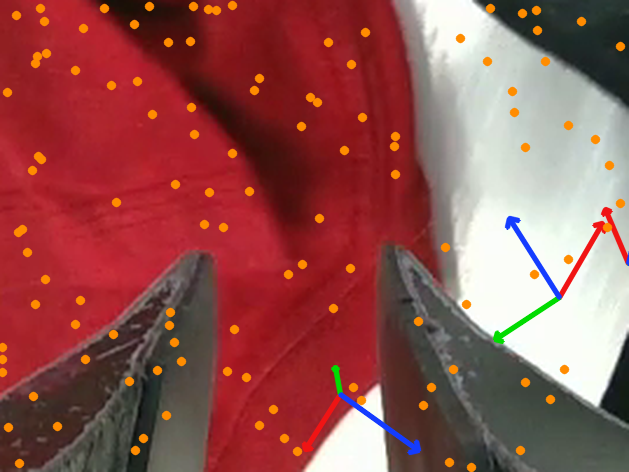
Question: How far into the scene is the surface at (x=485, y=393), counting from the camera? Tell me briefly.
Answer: Estimated at 9.1 centimeters.

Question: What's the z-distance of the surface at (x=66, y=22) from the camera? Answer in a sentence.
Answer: The surface at (x=66, y=22) sits about 15.9 centimeters away.

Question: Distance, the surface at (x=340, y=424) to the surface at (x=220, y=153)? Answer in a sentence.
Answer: They're about 7.4 centimeters apart.

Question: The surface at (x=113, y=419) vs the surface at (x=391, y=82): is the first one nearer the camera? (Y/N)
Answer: Y

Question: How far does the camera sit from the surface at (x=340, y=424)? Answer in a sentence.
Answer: It's 21.8 centimeters away.

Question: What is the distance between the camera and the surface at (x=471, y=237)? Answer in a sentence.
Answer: The depth is 19.3 centimeters.

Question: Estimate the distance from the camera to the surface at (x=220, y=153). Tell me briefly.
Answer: 18.2 centimeters.

